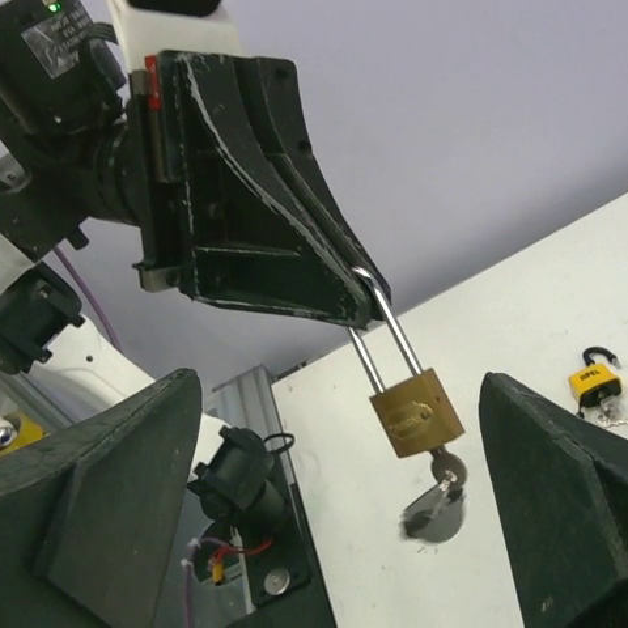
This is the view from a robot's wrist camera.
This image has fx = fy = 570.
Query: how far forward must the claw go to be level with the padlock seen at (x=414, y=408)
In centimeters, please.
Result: 2.1 centimeters
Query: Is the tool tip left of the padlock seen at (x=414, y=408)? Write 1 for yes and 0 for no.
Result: 1
